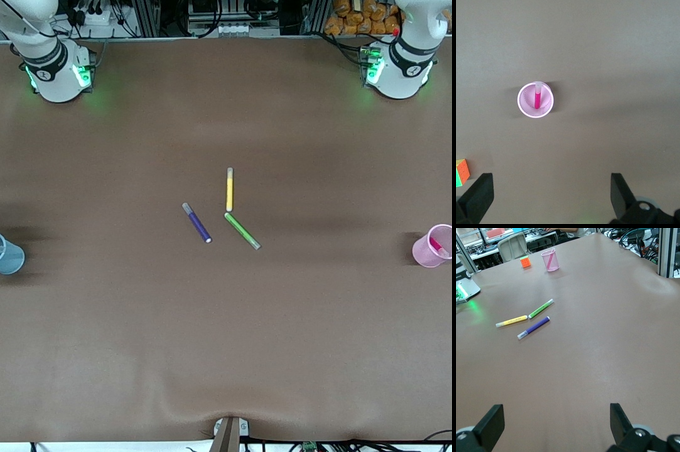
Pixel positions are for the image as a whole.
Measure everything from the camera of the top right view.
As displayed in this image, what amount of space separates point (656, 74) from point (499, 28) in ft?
1.57

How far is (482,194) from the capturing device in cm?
13.1

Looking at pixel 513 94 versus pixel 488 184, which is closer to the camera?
pixel 488 184

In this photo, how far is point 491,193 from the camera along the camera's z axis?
15.0 centimetres

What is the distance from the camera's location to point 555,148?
0.64m

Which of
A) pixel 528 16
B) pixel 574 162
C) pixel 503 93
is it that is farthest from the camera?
pixel 574 162

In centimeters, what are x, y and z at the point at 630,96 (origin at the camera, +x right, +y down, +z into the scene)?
(19.4, -4.7, 62.0)

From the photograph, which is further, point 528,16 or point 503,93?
point 503,93

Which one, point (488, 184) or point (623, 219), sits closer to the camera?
point (623, 219)

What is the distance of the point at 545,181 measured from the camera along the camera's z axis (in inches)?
25.87

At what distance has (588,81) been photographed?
599 mm

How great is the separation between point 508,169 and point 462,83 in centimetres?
29.8

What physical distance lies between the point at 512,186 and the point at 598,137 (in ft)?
1.06

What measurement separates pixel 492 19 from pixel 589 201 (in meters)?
0.65

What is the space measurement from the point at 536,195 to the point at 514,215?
10.9 cm

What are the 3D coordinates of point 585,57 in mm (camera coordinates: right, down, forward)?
(52, -161, 583)

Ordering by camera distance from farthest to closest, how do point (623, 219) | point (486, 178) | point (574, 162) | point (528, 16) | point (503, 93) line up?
1. point (574, 162)
2. point (503, 93)
3. point (528, 16)
4. point (486, 178)
5. point (623, 219)

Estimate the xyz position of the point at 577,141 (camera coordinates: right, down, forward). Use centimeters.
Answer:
(3.0, 9.4, 63.6)

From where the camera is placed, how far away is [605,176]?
67.1 centimetres

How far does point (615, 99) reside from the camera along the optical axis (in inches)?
24.34

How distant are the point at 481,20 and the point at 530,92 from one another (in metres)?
0.23

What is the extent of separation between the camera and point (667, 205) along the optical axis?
71.7 cm

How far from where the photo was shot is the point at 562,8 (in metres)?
0.55
